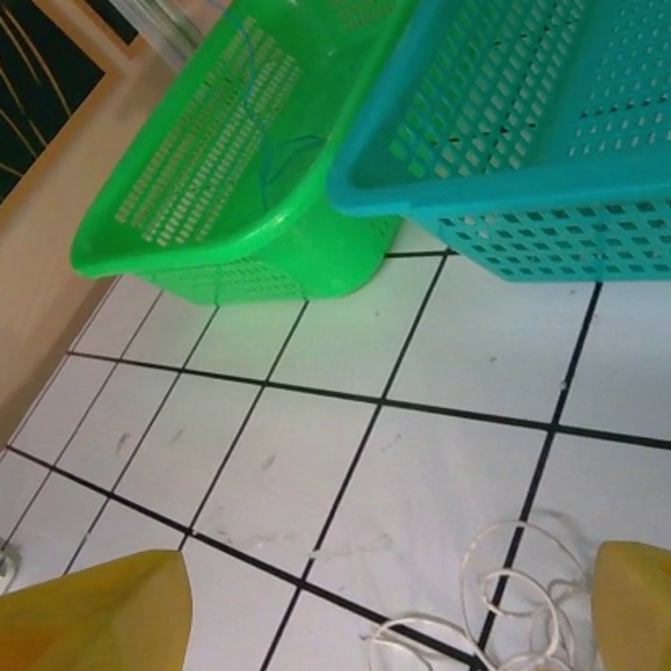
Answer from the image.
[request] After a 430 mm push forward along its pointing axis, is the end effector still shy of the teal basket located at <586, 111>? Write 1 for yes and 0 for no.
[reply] 0
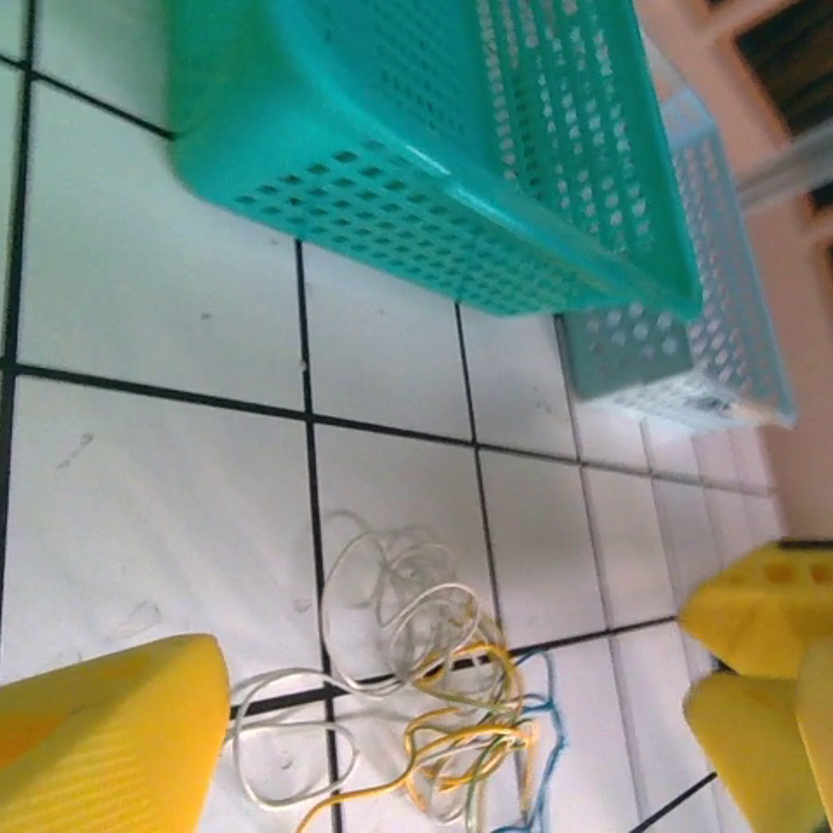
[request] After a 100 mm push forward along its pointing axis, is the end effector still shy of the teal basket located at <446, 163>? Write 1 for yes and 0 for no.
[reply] 1
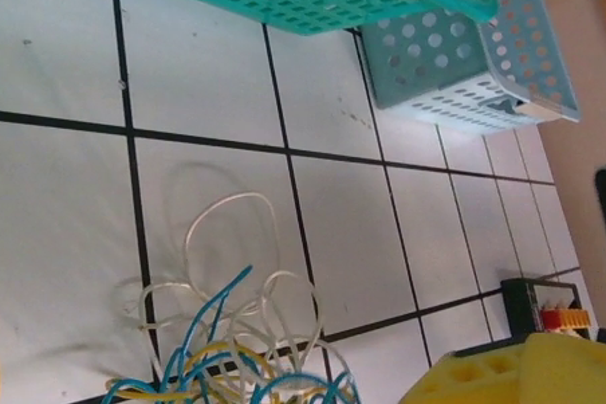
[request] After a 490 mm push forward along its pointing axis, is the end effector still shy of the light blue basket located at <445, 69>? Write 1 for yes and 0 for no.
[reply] 0
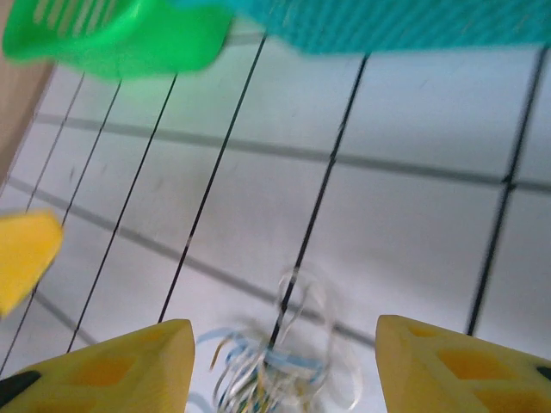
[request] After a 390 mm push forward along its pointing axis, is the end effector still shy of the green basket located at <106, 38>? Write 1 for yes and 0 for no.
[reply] 0
